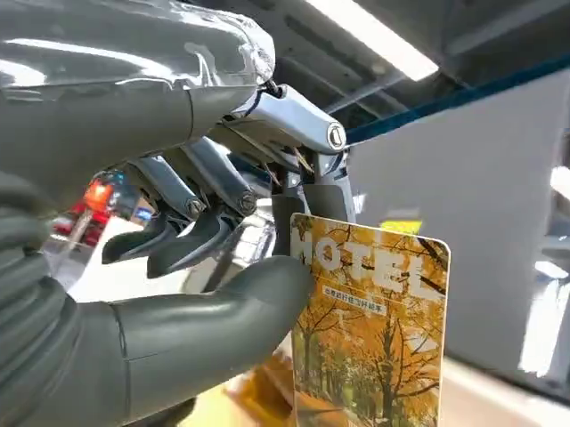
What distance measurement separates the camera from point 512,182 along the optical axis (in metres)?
0.326

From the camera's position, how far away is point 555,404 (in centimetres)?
25.2

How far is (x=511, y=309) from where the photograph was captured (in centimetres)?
29.0

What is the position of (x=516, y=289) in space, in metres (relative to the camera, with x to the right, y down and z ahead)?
(0.186, 0.061, 0.292)

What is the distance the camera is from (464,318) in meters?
0.325

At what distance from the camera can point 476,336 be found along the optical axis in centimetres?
30.9

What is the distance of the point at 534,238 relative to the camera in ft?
0.962

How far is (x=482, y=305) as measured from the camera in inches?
12.34

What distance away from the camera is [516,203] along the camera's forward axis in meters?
0.318

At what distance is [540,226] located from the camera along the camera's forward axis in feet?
0.960
